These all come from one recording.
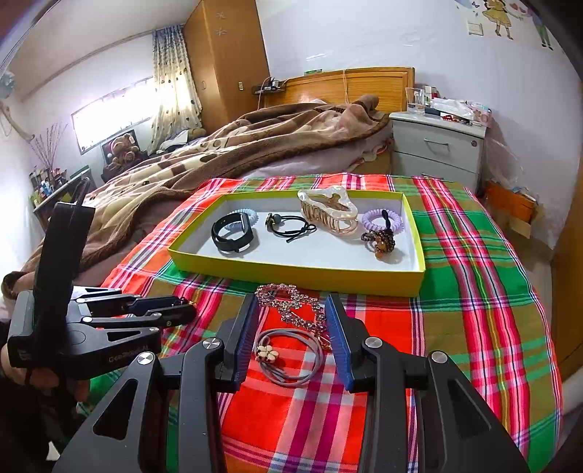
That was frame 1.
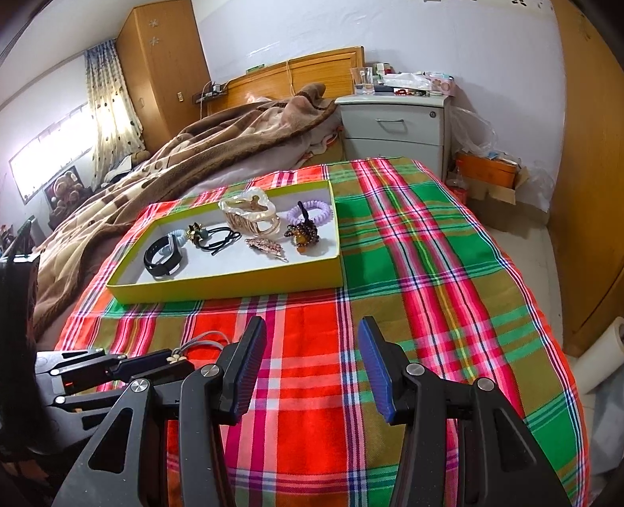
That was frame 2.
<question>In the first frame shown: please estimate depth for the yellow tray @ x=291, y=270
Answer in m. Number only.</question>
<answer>0.196</answer>
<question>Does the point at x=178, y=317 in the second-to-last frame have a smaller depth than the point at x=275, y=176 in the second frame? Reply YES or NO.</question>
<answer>YES</answer>
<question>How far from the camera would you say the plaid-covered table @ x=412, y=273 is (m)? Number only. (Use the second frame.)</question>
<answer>0.200</answer>
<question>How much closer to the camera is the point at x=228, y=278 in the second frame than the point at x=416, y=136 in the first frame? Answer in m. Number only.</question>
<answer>0.504</answer>
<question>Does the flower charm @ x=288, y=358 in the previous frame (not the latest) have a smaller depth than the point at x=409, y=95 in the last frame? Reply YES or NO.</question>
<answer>YES</answer>
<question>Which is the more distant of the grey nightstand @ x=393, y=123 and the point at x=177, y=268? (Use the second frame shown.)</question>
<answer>grey nightstand @ x=393, y=123</answer>
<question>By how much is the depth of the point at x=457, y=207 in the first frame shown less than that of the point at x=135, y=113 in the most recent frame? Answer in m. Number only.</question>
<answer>1.442</answer>
